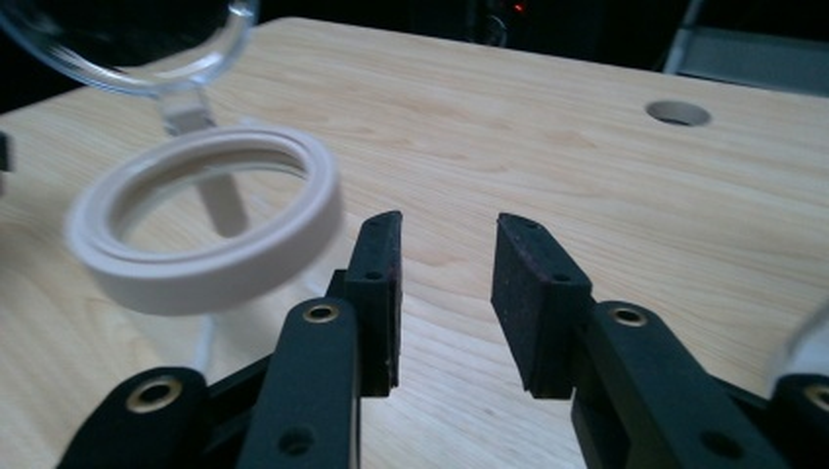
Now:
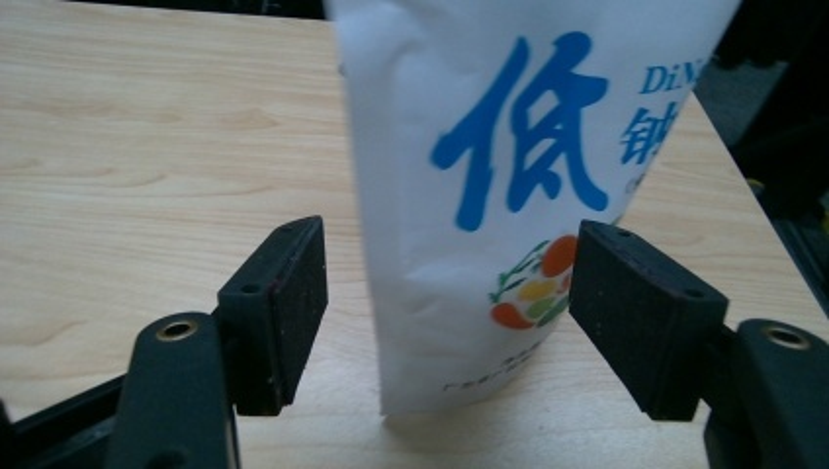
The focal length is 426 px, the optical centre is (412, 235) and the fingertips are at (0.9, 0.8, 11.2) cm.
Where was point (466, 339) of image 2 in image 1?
out of view
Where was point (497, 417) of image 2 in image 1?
out of view
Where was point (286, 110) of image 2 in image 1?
[601, 137]
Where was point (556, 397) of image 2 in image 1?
out of view
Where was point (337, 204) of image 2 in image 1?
[666, 221]
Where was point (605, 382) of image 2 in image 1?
out of view
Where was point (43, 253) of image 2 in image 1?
[426, 205]
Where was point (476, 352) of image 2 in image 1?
out of view
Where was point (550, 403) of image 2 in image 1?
out of view
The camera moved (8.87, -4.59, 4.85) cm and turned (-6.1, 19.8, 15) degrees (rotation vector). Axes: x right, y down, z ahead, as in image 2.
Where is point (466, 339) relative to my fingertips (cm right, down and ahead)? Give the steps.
In image 1: out of view, so can't triangulate
Depth by eye ≈ 12.6 cm
Right of the camera = (x − centre x) × depth / focal length = (466 − 412) × 12.6 / 426 = 1.6 cm
Down from the camera = (y − centre y) × depth / focal length = (339 − 235) × 12.6 / 426 = 3.1 cm
From the fingertips = (right, down, depth) − fingertips = (1.6, 3.1, 12.6) − (0.9, 0.8, 11.2) = (0.7, 2.3, 1.4) cm
Between the fingers? no
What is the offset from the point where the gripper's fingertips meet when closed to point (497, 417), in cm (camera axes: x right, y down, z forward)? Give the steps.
In image 1: out of view, so can't triangulate
Depth by eye ≈ 15.6 cm
Right of the camera = (x − centre x) × depth / focal length = (497 − 412) × 15.6 / 426 = 3.1 cm
Down from the camera = (y − centre y) × depth / focal length = (417 − 235) × 15.6 / 426 = 6.7 cm
From the fingertips = (right, down, depth) − fingertips = (3.1, 6.7, 15.6) − (0.9, 0.8, 11.2) = (2.2, 5.9, 4.4) cm
Between the fingers? no
